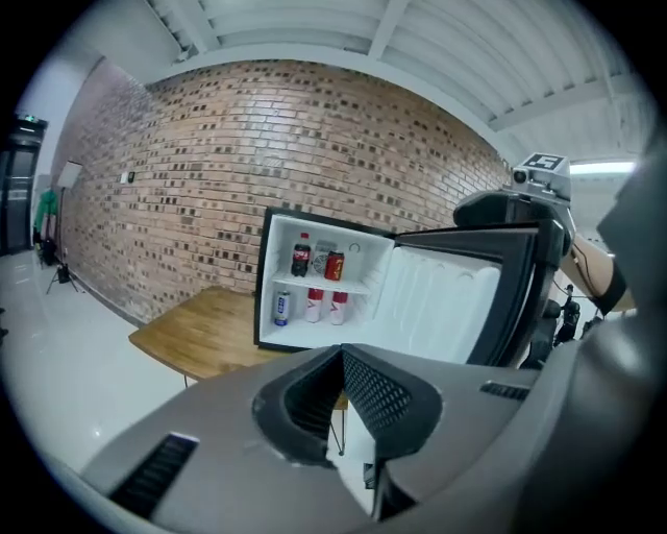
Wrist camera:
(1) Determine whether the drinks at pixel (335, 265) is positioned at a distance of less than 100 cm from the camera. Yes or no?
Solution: yes
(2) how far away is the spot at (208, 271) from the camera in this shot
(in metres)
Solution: 0.903 m
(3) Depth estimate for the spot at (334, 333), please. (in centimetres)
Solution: 61.8 cm
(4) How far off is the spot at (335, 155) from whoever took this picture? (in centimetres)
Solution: 87.5 cm
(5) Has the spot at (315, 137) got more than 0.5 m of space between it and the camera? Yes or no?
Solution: yes
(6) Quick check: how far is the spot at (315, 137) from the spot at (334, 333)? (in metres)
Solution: 1.106 m
